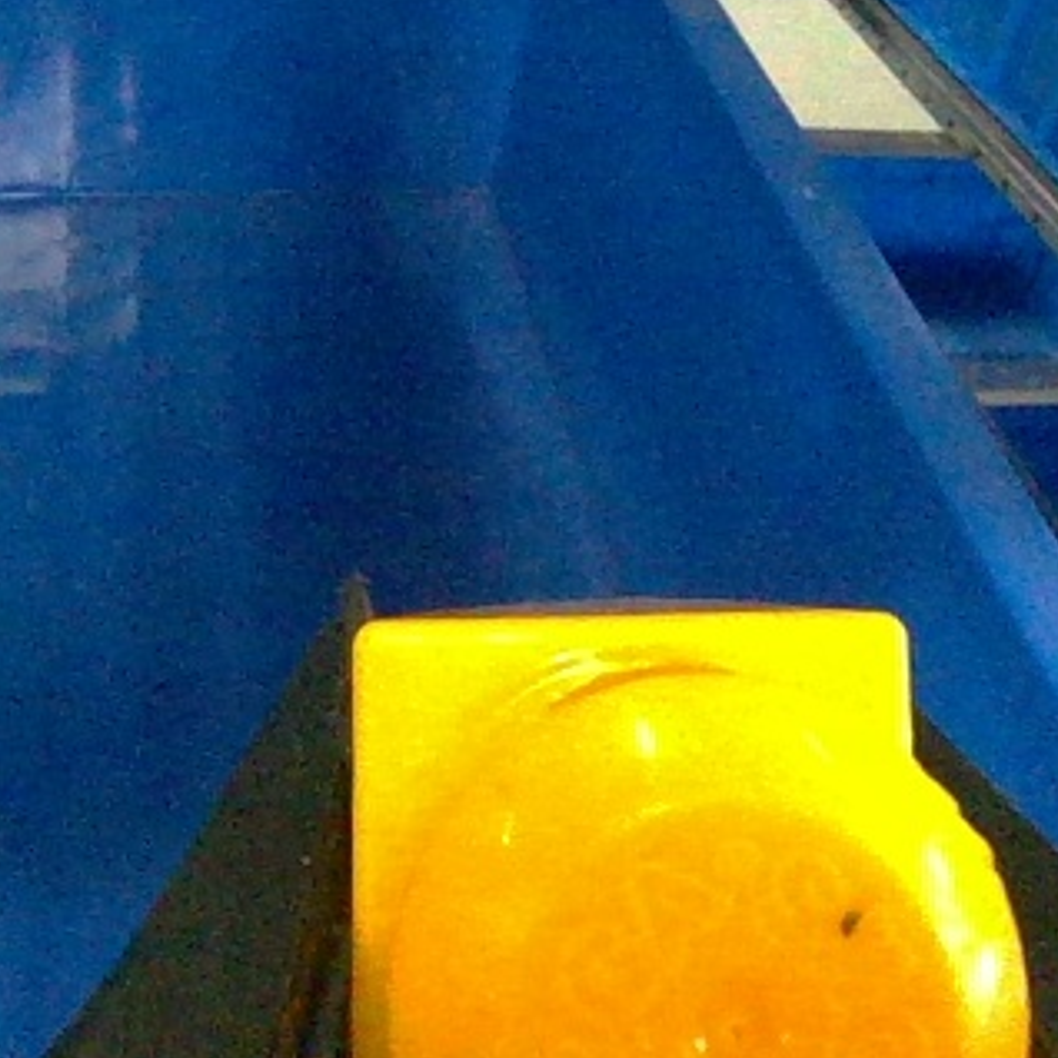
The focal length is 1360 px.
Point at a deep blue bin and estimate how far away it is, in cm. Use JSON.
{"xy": [21, 377], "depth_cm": 50.4}
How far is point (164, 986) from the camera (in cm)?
6.3
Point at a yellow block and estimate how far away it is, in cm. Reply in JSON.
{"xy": [677, 913], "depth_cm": 6.1}
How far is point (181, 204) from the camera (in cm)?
58.8
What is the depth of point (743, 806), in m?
0.06
